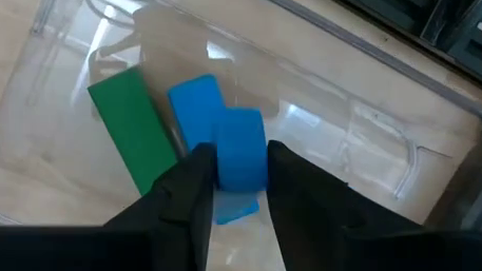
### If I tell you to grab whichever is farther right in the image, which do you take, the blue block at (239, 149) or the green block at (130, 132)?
The blue block.

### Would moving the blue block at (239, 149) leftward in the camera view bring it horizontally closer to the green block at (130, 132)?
Yes.

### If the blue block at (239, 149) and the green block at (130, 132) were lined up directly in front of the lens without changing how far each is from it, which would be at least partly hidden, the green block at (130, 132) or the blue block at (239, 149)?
The green block.

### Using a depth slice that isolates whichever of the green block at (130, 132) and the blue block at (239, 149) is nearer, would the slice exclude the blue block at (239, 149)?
No.

